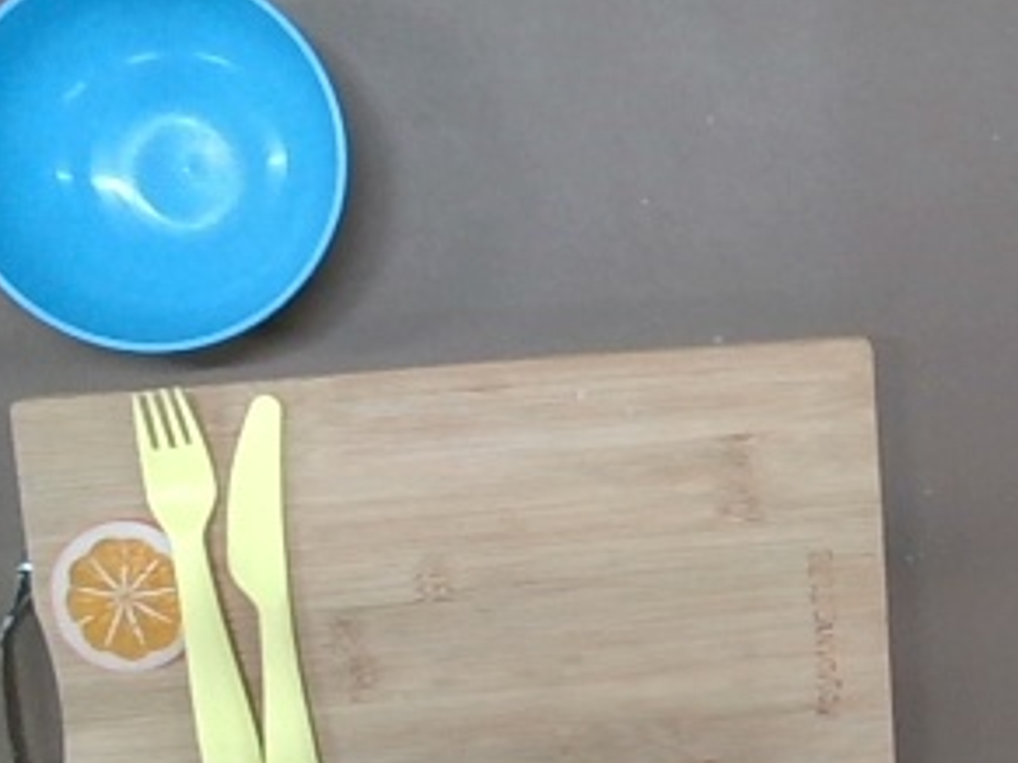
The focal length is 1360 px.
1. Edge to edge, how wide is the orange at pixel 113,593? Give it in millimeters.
46 millimeters
